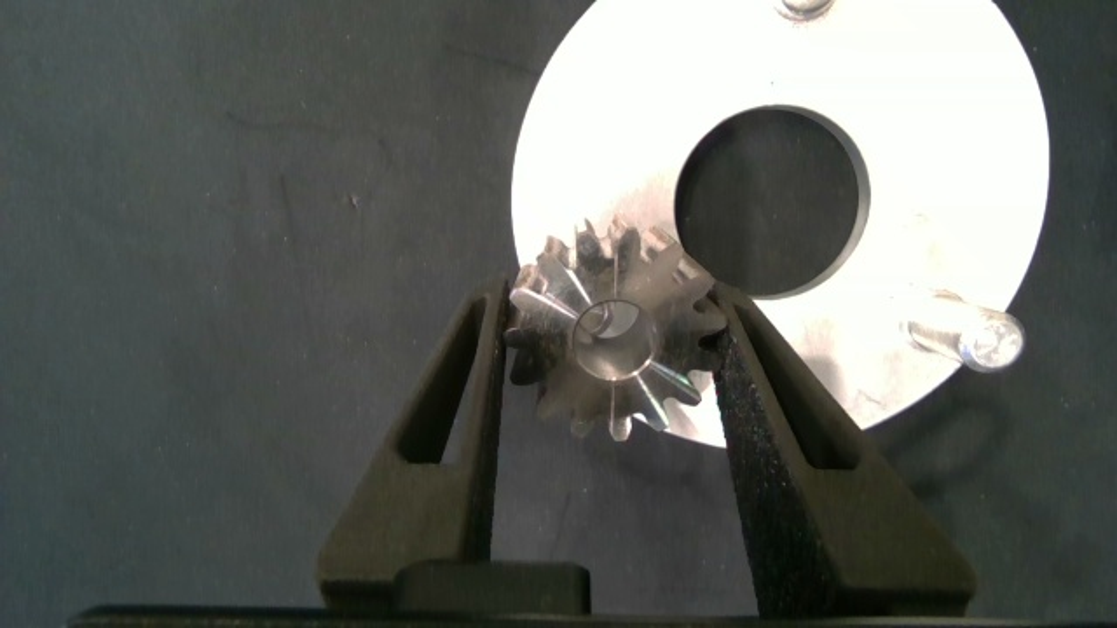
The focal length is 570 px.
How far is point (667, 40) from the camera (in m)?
0.140
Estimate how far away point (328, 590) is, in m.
0.064
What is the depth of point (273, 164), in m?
0.162
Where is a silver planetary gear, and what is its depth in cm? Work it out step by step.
Position in the image: (615, 314)
Edge pixels: (592, 427), (635, 229)
Apparent span = sqrt((635 - 592)^2 + (427 - 229)^2) = 203 px
True span: about 3.9 cm
Depth = focal length * true span / apparent span = 570 * 3.9 / 203 = 11.0 cm
